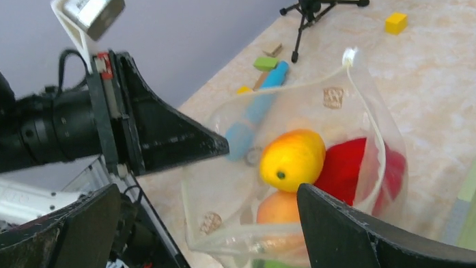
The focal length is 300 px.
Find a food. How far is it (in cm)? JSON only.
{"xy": [294, 155], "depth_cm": 24.8}
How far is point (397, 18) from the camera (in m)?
0.517
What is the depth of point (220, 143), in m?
0.265
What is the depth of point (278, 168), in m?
0.251
